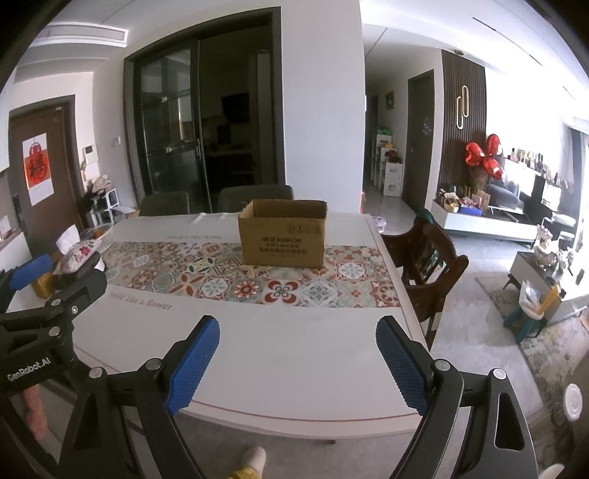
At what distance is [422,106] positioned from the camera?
92.22 inches

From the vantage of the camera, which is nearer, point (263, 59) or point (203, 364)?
point (203, 364)

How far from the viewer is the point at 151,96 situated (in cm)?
139.3

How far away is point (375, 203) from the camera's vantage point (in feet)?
10.906

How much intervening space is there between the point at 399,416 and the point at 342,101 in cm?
171.4

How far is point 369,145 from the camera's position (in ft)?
13.028

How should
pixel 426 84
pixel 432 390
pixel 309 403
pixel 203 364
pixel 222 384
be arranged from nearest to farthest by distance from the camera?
pixel 432 390
pixel 203 364
pixel 309 403
pixel 222 384
pixel 426 84

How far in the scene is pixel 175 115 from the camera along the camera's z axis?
1526mm

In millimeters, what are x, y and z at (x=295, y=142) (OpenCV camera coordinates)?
(-17, -813, 1513)

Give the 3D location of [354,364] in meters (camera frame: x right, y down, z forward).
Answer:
(0.102, 0.201, 0.369)

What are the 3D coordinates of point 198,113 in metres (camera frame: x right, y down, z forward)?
(-0.840, -1.180, 1.507)

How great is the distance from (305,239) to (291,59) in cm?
146.2

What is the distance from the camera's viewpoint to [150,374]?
0.063 metres

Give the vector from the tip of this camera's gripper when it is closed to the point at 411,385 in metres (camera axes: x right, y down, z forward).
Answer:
(0.044, 0.016, -0.058)

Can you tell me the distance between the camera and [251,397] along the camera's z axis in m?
0.316

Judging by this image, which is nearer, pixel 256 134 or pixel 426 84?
pixel 256 134

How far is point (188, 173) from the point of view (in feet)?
5.939

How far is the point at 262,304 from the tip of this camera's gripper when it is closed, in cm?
40.0

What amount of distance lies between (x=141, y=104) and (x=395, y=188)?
3828mm

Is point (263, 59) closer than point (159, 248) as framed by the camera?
No

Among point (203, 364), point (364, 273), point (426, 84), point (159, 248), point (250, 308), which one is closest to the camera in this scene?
point (203, 364)

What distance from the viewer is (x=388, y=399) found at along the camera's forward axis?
11.80 inches

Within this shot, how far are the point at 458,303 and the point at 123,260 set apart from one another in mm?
2079

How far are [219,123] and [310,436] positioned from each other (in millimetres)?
2082

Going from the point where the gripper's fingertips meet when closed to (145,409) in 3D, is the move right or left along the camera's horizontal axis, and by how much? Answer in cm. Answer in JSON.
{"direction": "left", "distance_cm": 5.1}

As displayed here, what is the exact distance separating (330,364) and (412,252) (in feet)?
2.195

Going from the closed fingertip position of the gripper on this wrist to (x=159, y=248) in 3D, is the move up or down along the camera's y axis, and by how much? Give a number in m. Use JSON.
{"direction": "up", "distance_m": 0.057}
